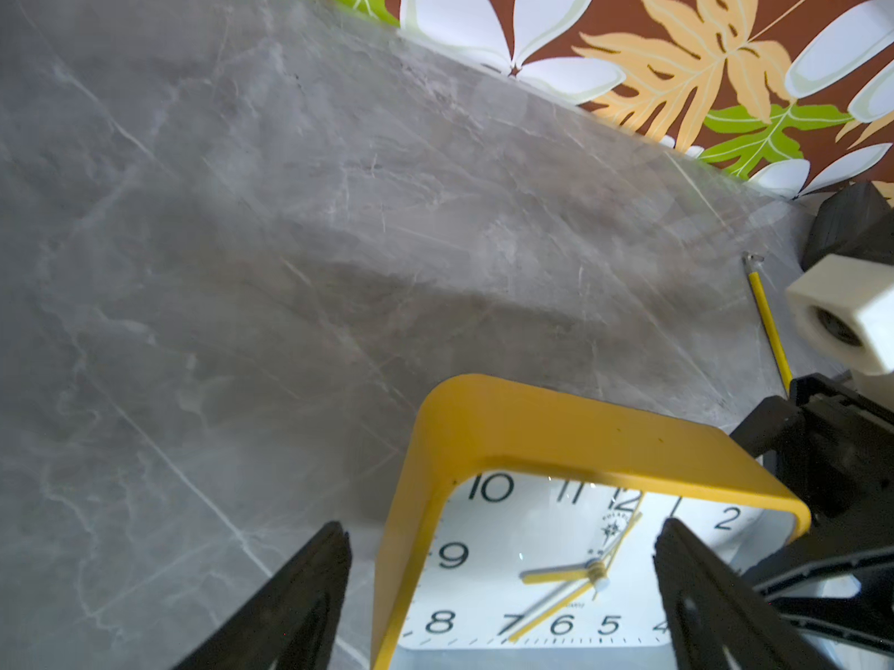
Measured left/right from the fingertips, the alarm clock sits 12 millimeters to the right.
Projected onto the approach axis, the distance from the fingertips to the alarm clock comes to 15 millimeters.
